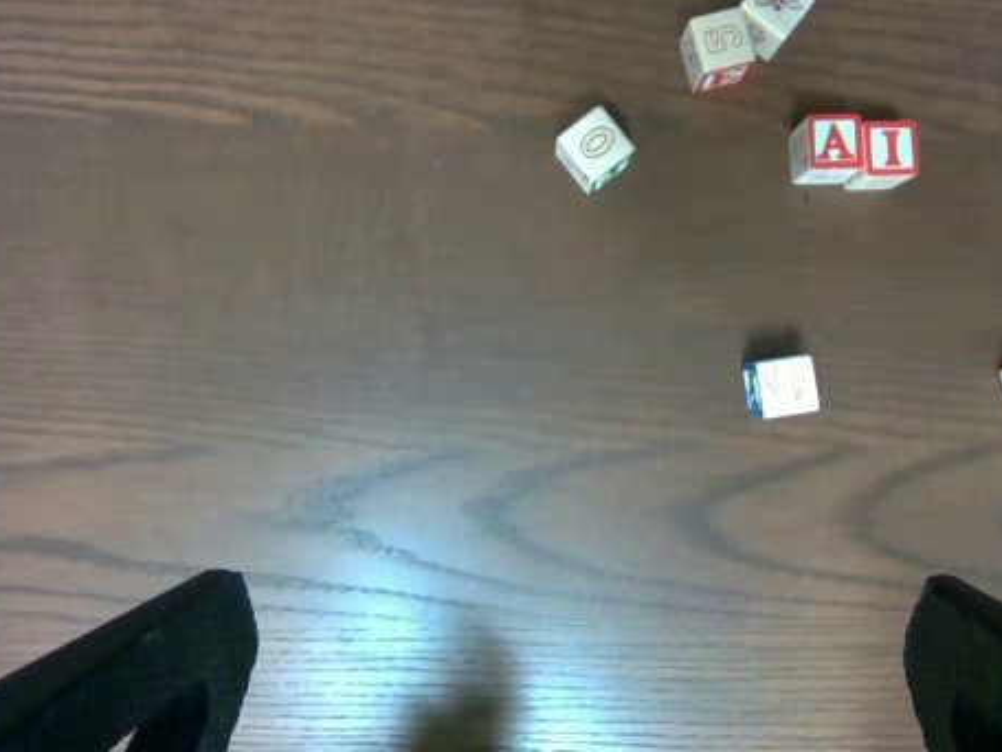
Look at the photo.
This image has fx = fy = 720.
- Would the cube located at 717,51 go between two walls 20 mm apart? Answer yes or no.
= no
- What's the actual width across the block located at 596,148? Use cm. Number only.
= 3.4
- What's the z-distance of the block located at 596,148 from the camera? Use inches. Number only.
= 14.7
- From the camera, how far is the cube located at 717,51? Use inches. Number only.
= 14.9
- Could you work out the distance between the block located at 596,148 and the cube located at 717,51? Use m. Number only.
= 0.084
